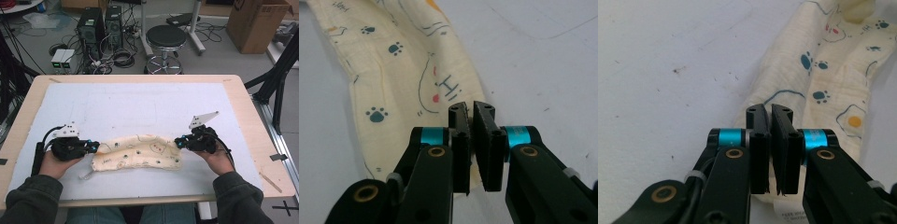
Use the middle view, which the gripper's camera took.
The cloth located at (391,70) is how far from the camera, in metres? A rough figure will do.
0.19
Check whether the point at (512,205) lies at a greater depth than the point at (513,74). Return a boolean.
False
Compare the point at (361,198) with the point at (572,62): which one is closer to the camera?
point at (361,198)
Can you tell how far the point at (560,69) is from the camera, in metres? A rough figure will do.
0.18
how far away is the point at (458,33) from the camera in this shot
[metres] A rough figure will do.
0.21
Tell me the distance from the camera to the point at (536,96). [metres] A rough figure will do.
0.17
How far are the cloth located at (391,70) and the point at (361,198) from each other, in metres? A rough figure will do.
0.15
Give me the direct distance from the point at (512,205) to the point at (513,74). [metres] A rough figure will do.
0.13
